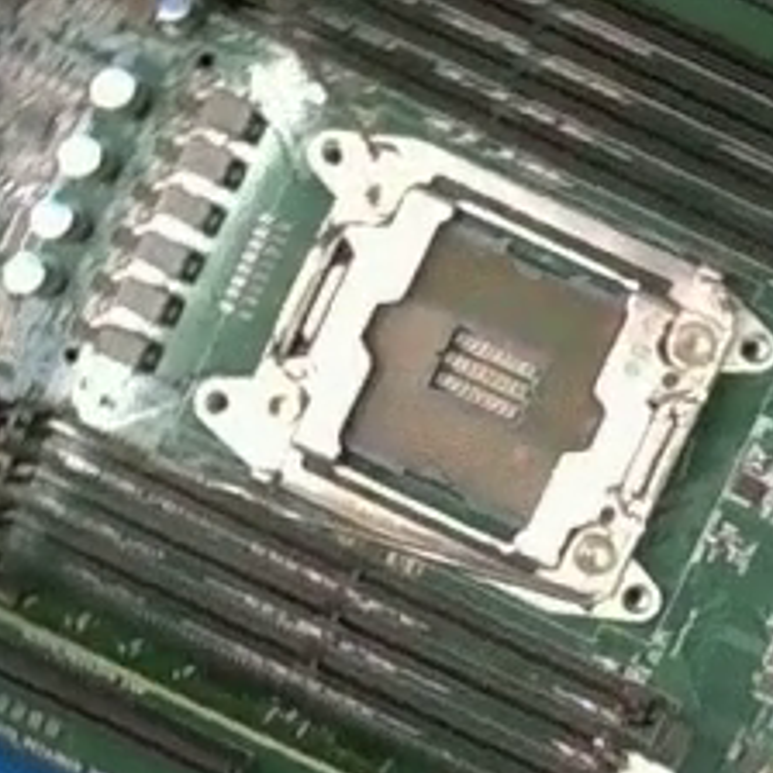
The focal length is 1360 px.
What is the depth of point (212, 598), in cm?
27.7
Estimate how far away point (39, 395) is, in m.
0.282
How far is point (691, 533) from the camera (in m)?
0.279
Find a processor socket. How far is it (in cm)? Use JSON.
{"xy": [491, 367], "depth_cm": 27.8}
